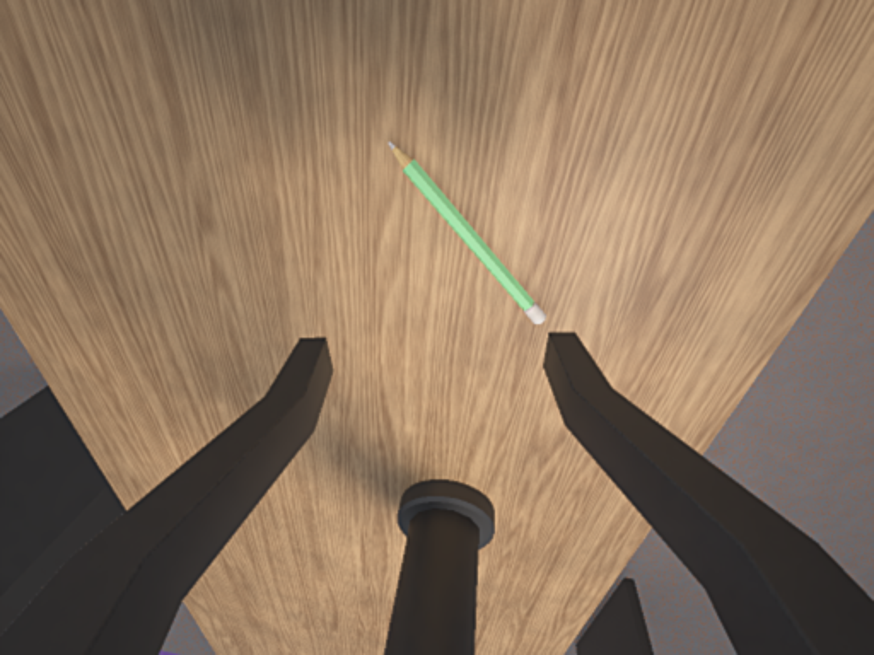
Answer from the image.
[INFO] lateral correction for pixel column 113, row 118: left
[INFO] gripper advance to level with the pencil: 110 millimeters
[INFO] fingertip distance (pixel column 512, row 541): 340 millimeters
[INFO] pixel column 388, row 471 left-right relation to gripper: left
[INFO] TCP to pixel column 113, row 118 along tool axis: 148 millimeters
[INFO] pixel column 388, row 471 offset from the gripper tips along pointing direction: 122 millimeters
